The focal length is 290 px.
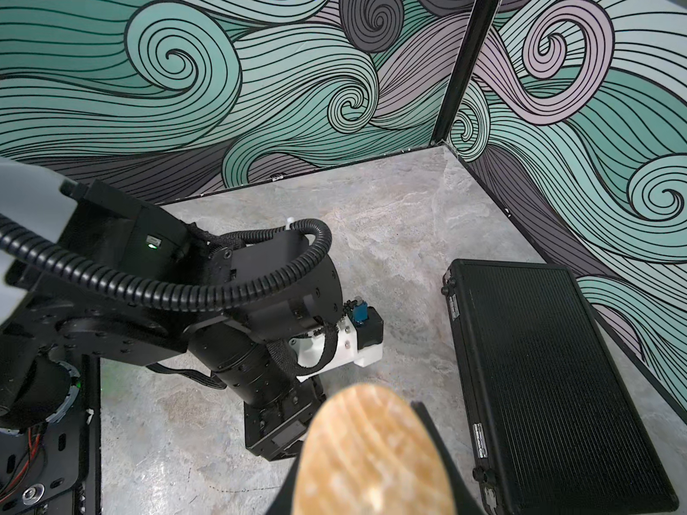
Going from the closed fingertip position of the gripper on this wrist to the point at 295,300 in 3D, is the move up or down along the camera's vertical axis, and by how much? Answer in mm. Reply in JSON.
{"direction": "up", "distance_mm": 24}

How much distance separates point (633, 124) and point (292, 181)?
0.580m

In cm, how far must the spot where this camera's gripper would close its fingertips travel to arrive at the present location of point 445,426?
34.5

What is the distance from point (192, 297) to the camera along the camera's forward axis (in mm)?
139

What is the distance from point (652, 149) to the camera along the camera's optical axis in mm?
394

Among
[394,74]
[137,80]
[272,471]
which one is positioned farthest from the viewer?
[394,74]

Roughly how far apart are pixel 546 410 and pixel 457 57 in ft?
2.125

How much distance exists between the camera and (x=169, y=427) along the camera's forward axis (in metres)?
0.358

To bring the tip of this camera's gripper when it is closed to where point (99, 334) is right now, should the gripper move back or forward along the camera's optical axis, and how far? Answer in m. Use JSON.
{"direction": "forward", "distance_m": 0.066}

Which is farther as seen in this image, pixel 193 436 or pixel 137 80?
pixel 137 80

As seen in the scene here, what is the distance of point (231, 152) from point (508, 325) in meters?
0.557

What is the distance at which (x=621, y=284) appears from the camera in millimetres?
477

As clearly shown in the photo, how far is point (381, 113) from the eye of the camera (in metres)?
0.642

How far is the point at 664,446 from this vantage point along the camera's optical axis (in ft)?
1.264

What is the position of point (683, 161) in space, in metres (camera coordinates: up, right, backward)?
(0.127, 0.481, -0.366)

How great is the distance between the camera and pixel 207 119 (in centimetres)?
51.2

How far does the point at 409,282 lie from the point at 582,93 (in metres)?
0.423

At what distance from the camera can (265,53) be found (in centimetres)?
47.4

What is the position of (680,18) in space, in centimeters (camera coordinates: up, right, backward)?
(29.1, 43.7, -33.4)

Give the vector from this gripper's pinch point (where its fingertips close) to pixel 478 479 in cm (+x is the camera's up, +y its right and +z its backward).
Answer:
(0.0, 2.3, 2.8)

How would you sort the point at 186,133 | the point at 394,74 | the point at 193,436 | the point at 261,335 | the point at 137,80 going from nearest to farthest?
the point at 261,335, the point at 193,436, the point at 137,80, the point at 186,133, the point at 394,74

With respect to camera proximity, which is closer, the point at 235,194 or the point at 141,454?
the point at 141,454

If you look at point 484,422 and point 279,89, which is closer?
point 484,422

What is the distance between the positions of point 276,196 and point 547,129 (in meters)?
0.541

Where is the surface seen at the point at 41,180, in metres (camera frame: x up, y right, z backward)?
(0.035, -0.144, -0.151)

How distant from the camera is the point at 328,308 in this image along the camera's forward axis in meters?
0.217

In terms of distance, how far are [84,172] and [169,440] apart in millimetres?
419
